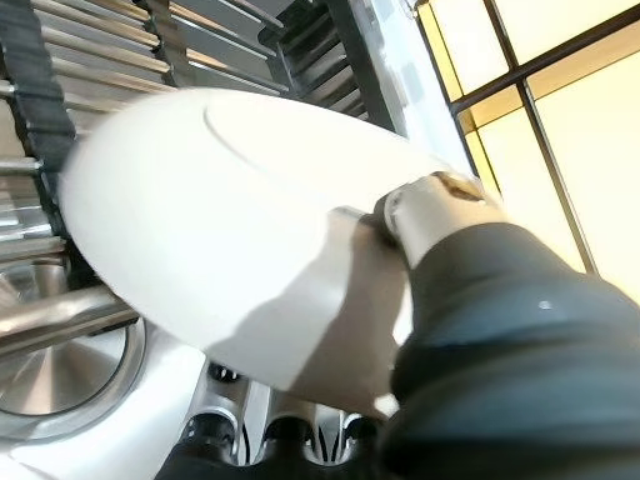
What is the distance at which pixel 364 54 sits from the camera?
0.297 m

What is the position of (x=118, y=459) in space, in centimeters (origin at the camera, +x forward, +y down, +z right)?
(27.5, 16.1, -14.8)

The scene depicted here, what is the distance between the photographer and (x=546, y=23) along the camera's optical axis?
1.207ft

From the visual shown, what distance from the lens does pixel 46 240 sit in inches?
5.50

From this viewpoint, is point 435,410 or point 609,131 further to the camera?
point 609,131

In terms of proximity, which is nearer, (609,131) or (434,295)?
(434,295)

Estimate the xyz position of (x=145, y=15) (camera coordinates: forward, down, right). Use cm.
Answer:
(21.9, -12.3, -9.6)

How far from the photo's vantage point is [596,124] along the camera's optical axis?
364mm

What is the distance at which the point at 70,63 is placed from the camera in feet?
0.578

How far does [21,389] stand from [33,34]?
214mm

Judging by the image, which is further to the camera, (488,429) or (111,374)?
(111,374)

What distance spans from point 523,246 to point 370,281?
4.1 cm

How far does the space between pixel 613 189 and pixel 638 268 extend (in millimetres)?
79

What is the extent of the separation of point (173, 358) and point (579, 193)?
0.414 metres

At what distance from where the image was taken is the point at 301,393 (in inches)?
3.60

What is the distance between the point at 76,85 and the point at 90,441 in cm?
23.6

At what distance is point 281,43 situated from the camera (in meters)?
0.328

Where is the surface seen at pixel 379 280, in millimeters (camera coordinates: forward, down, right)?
(96, 10, 15)

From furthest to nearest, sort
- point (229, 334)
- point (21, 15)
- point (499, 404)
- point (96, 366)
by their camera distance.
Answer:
point (96, 366) > point (21, 15) > point (229, 334) > point (499, 404)

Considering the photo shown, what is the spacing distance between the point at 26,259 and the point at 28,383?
0.174m

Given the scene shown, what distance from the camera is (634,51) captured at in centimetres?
34.1

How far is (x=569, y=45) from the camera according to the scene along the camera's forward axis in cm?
34.4

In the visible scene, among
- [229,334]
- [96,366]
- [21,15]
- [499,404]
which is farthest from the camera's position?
[96,366]
